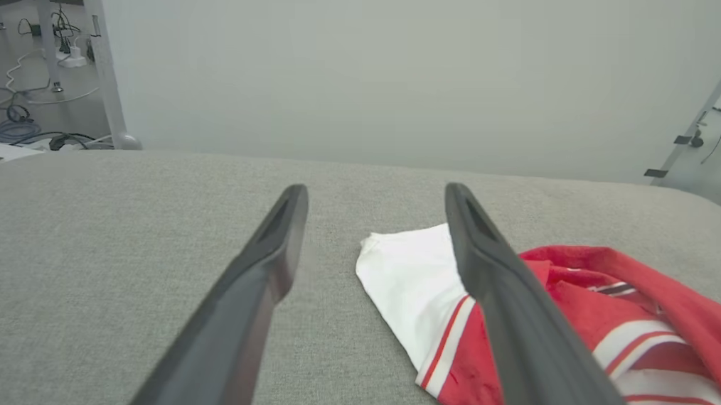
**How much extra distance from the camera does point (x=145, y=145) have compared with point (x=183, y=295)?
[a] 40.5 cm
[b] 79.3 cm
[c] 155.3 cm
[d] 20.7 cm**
a

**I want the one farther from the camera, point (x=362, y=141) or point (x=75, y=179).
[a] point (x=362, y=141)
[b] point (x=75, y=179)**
a

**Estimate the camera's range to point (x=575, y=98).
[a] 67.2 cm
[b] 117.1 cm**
a

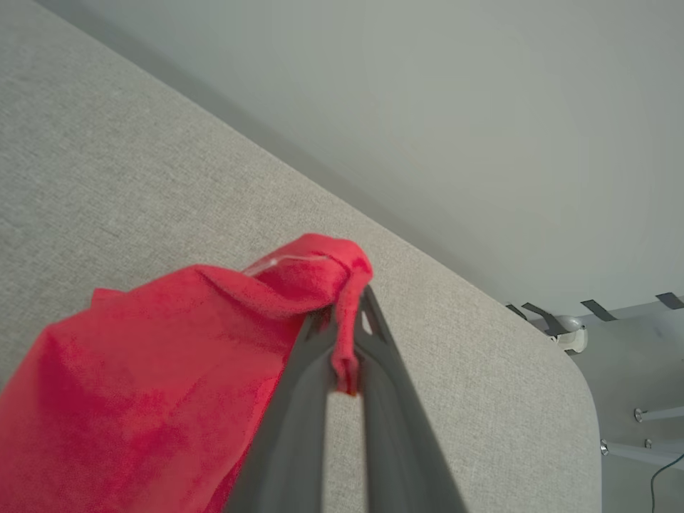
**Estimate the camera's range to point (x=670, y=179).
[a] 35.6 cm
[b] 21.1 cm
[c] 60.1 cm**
a

